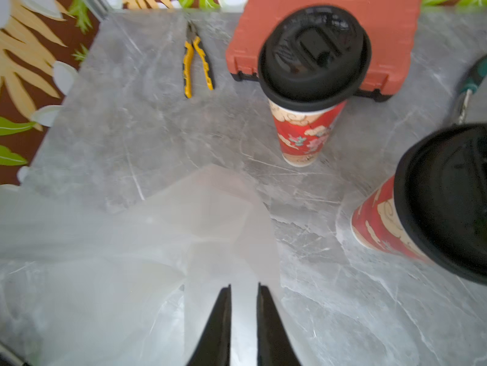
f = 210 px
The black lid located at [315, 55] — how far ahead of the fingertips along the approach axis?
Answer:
11.5 centimetres
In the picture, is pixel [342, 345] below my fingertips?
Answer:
yes
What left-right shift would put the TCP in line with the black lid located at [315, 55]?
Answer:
right 5.6 centimetres
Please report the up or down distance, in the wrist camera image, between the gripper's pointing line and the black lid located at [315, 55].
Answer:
up 9.9 centimetres
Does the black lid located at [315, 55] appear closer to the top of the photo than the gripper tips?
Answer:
yes
